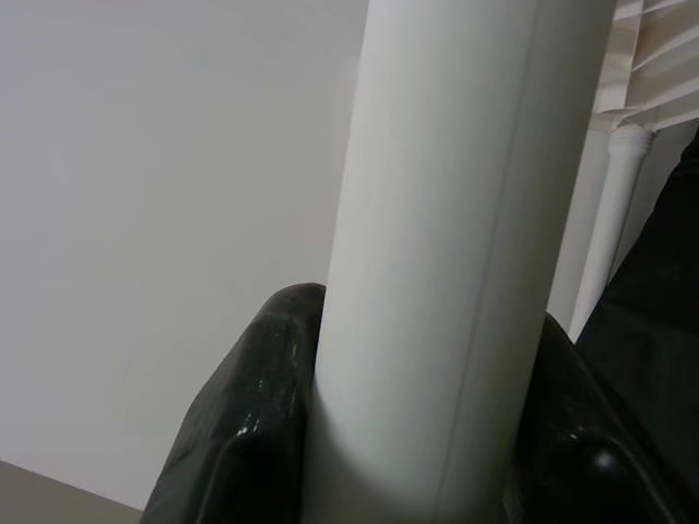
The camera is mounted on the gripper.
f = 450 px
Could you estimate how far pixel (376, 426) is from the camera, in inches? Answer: Approximately 2.3 inches.
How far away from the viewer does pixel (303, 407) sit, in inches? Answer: Approximately 2.4 inches.
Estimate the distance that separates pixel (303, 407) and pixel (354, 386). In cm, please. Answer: Approximately 0.8 centimeters.
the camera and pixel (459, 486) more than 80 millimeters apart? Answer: Nope.
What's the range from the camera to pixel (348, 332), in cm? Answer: Approximately 6.1 centimeters.
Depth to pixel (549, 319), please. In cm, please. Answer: Approximately 7.4 centimeters.
